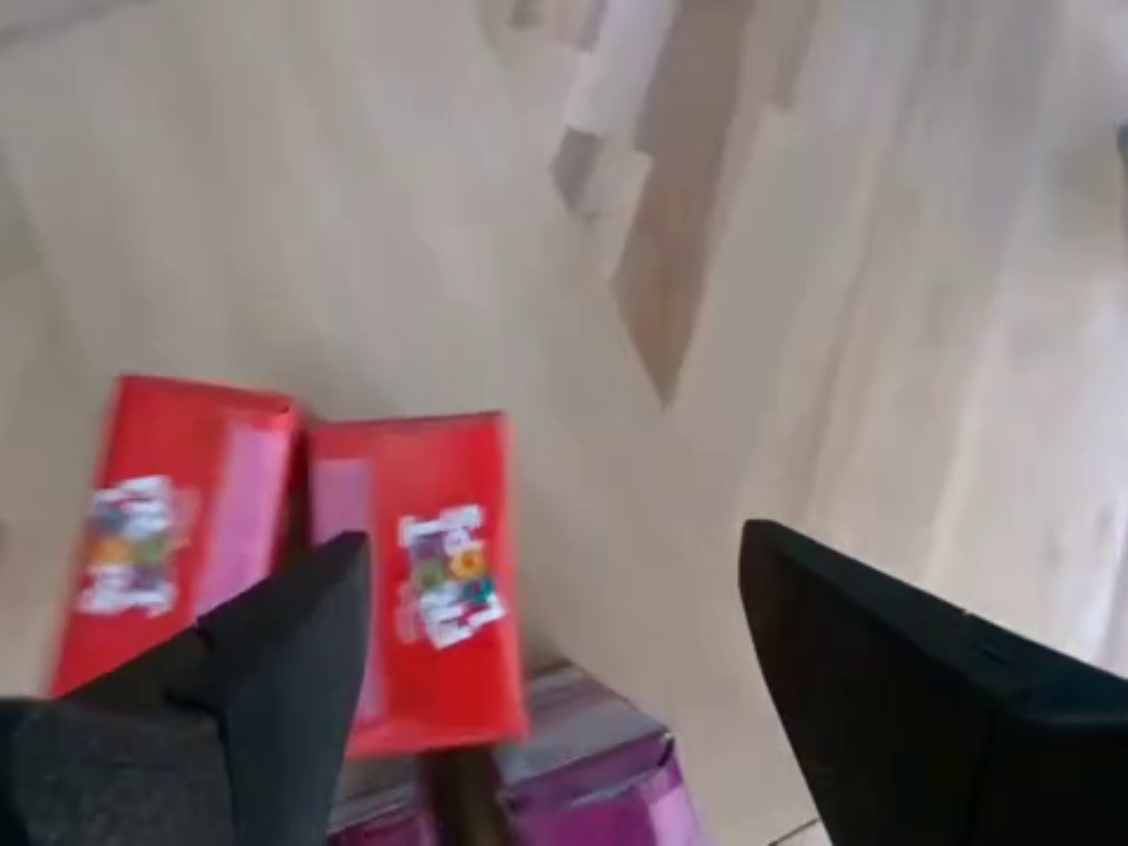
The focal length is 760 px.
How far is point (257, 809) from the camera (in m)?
0.064
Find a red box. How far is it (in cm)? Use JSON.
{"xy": [407, 473], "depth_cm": 16.5}
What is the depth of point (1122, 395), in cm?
36.3
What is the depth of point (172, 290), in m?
0.293
